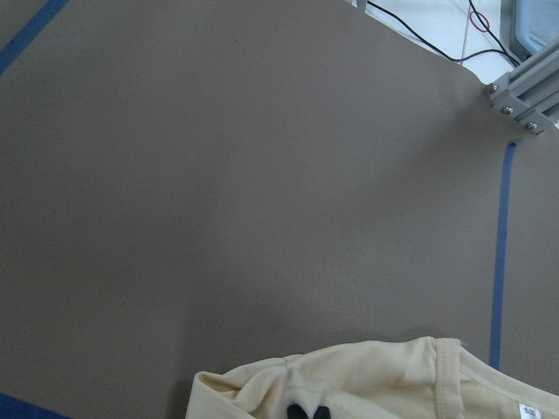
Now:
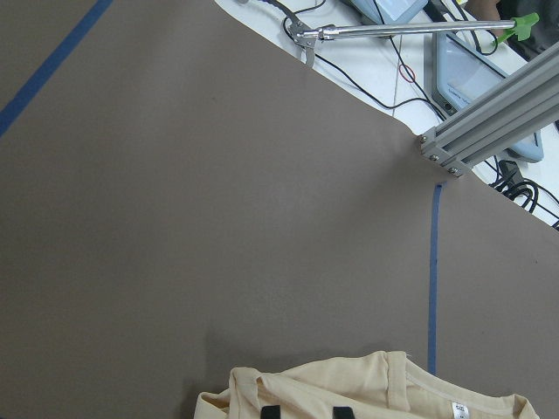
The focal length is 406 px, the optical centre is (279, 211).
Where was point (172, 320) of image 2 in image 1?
[174, 289]
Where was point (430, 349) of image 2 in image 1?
[493, 338]
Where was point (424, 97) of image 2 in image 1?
[499, 48]
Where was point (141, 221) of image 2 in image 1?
[144, 177]
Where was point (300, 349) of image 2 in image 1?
[327, 330]
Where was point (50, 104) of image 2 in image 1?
[49, 49]
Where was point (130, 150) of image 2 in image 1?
[136, 99]
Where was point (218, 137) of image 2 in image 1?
[239, 85]
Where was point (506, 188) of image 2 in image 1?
out of view
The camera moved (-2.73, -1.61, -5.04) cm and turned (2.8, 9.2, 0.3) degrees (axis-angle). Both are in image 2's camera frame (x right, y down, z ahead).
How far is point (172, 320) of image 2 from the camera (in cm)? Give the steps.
In image 1: (174, 289)
Lens distortion: small
With the camera's turn undone = (174, 289) rotated by (-2.8, -9.2, -0.3) degrees = (100, 316)
Disparity in x = 100 - 172 = -72 px
Pixels from centre = 100 - 279 = -179 px
Depth = (focal length · move right - pixels from centre · move ahead) / disparity = (406 · (-2.73) - (-179) · (-5.04)) / (-72) = (-1108.38 - 902.16) / (-72) = -2010.54 / (-72) = 27.9 cm
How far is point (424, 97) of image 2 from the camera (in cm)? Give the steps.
In image 1: (499, 48)
Lens distortion: small
With the camera's turn undone = (499, 48) rotated by (-2.8, -9.2, -0.3) degrees = (417, 80)
Disparity in y = 80 - 97 = -17 px
Pixels from centre = 80 - 211 = -131 px
Depth = (focal length · move down - pixels from centre · move ahead) / disparity = (406 · (-1.61) - (-131) · (-5.04)) / (-17) = (-653.66 - 660.24) / (-17) = -1313.9 / (-17) = 77.3 cm
